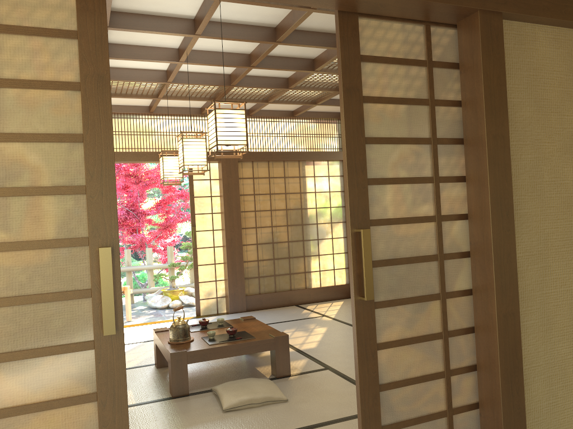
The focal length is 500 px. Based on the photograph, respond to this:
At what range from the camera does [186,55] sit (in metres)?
4.59

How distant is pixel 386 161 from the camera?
2205 mm

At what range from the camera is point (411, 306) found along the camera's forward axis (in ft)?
7.33

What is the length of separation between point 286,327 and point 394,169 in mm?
4206

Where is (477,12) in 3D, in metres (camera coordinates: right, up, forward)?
(0.85, 0.90, 2.20)

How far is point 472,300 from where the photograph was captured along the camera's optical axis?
2.37 meters

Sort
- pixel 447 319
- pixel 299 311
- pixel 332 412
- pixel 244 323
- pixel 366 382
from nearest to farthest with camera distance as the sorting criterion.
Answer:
pixel 366 382
pixel 447 319
pixel 332 412
pixel 244 323
pixel 299 311

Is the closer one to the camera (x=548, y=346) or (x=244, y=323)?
(x=548, y=346)

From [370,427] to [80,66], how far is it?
6.00 feet

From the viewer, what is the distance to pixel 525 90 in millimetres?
2359

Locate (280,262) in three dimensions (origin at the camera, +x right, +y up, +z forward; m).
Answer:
(-0.10, -0.74, 7.60)

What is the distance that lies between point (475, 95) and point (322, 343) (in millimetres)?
3566

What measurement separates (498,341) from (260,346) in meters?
2.33

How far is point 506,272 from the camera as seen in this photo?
2.22 m

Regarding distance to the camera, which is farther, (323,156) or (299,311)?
(323,156)

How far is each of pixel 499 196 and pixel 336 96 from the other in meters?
4.96

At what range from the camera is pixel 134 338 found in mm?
5965

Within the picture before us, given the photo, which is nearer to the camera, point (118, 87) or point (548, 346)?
point (548, 346)

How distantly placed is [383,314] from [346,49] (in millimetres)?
1161

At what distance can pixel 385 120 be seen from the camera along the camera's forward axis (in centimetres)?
221

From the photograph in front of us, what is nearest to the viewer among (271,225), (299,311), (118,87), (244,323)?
(244,323)

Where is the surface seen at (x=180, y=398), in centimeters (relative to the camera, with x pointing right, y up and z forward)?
(-82, -142, 383)

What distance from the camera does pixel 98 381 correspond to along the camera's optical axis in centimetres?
172
